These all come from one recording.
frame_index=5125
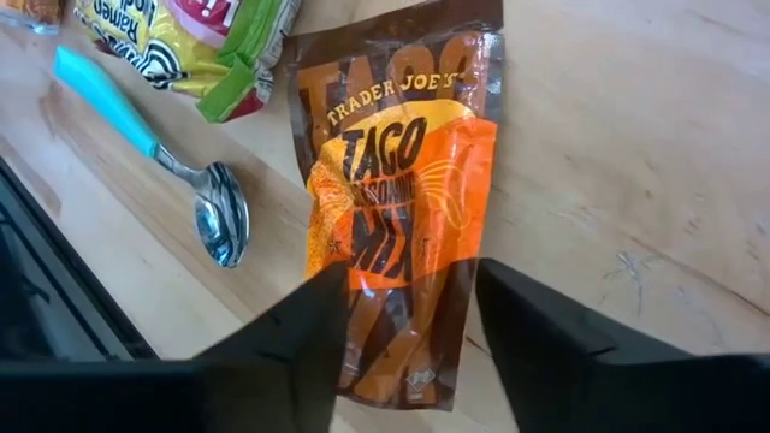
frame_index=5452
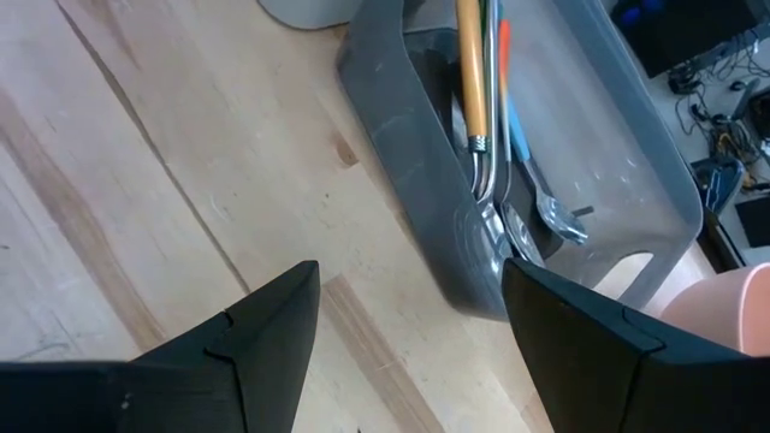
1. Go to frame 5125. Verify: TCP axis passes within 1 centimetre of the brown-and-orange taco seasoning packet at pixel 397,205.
No
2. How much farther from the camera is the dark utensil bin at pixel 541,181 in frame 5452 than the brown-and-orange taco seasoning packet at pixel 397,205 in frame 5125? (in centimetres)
17.1 centimetres
